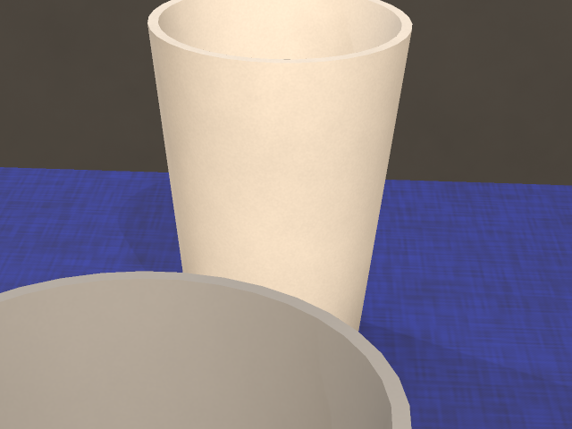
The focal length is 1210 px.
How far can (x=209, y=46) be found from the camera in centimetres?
38.0

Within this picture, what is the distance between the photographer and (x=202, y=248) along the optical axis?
357mm

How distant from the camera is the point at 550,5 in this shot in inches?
29.39

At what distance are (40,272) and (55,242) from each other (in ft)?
0.077

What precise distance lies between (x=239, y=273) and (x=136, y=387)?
0.385ft

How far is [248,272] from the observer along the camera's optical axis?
0.353 meters

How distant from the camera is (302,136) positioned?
328 mm

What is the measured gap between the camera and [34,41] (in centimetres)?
76.9

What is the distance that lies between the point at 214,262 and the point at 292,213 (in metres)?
0.031

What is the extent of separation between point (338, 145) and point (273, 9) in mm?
71

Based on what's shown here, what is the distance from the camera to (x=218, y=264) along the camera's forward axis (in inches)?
14.01

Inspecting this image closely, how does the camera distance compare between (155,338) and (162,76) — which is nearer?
(155,338)

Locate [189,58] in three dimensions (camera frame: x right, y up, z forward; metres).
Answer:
(-0.026, 0.042, 0.325)

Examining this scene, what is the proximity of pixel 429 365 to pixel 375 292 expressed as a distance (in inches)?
1.93

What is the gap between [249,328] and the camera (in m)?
0.231

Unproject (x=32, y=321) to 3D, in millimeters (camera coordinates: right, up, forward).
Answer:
(-48, -20, 228)

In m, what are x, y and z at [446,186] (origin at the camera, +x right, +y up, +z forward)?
(0.068, 0.012, 0.511)

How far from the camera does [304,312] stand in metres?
0.222

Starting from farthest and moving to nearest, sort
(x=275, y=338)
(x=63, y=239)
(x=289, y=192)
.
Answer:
(x=63, y=239)
(x=289, y=192)
(x=275, y=338)

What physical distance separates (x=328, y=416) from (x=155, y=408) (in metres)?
0.039

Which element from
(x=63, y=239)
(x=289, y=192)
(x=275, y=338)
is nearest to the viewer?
(x=275, y=338)
